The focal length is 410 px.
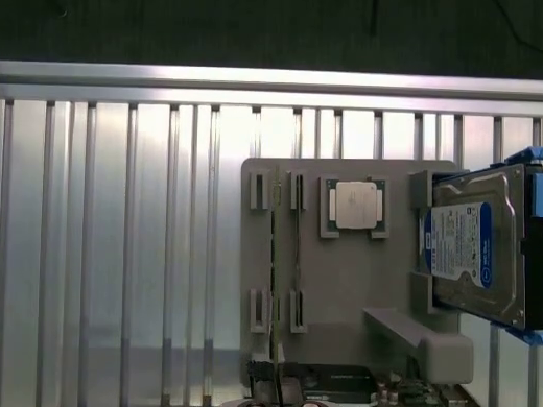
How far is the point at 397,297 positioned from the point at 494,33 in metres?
1.280

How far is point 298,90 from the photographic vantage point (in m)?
0.412

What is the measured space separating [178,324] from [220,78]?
0.240 meters

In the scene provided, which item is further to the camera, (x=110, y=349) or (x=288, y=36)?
(x=288, y=36)

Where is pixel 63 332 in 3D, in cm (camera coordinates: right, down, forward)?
(-19.9, 12.3, 37.7)

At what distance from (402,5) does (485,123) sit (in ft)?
3.518

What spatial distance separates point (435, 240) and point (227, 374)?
0.743ft

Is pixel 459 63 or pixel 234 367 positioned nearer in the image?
pixel 234 367

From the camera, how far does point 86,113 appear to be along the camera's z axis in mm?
392

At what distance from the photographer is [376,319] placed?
0.357m

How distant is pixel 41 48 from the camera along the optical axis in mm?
1220

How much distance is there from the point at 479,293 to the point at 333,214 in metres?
0.137

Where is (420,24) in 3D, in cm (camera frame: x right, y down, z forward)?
(46.4, -56.0, 132.2)

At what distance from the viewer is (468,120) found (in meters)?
0.417

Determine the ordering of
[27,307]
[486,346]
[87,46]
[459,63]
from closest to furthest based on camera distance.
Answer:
[27,307] → [486,346] → [87,46] → [459,63]

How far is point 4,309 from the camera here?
1.230 feet

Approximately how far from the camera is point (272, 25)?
1.280m

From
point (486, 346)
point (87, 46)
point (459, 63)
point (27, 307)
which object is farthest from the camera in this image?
point (459, 63)

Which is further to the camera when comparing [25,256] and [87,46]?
[87,46]

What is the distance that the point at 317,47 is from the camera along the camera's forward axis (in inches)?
50.59

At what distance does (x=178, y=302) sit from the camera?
0.386 meters

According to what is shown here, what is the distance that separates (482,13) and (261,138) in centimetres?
128.3

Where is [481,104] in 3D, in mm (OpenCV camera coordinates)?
(208, -98, 418)
